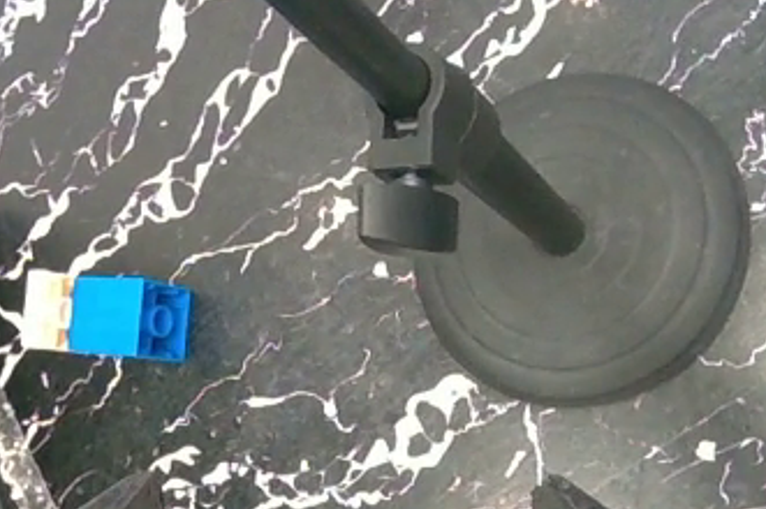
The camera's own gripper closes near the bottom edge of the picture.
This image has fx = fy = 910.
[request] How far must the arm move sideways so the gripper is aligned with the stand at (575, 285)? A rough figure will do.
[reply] 77 mm to the right.
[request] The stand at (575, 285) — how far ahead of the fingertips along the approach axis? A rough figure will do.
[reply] Approximately 144 mm.
